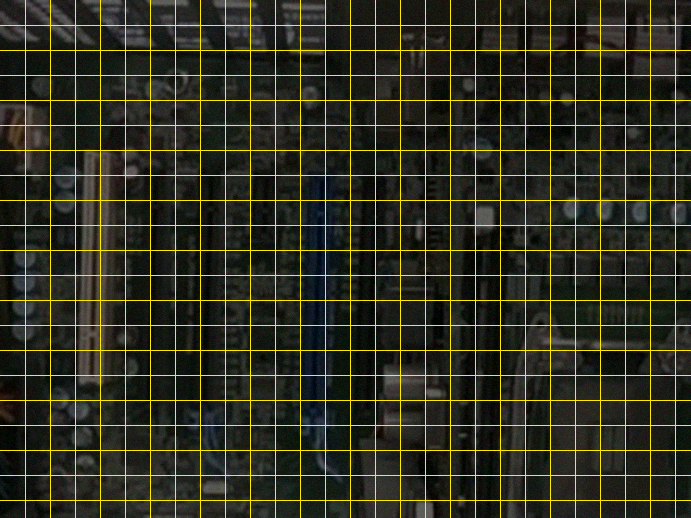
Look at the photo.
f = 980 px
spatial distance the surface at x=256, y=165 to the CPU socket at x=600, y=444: 0.171 meters.
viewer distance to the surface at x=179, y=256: 0.371 meters.
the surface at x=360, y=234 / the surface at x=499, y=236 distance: 0.053 meters.
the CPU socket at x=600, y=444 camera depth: 0.374 meters.
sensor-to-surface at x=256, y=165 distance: 0.373 meters.
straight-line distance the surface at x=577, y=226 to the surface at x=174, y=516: 0.191 meters.
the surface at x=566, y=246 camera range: 0.375 meters.
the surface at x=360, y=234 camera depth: 0.369 meters.
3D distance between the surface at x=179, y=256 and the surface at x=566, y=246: 0.147 meters.
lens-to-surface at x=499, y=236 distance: 0.371 meters.
